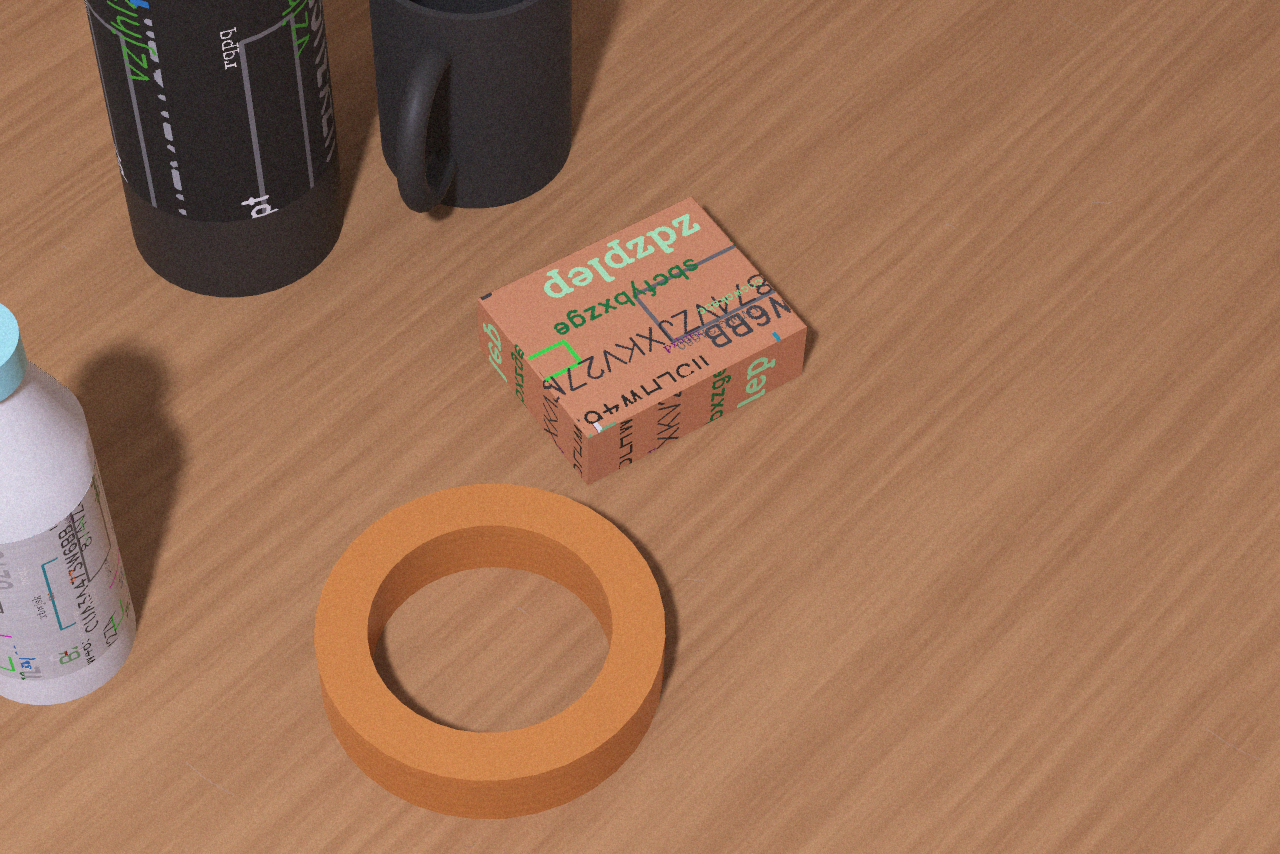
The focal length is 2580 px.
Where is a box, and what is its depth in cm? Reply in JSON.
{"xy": [640, 338], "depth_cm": 86.4}
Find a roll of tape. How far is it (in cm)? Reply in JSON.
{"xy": [506, 758], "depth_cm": 77.2}
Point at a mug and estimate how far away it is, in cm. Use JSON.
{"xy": [473, 97], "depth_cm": 88.9}
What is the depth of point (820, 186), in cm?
94.5
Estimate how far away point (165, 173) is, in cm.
86.0
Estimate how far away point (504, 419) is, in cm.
87.8
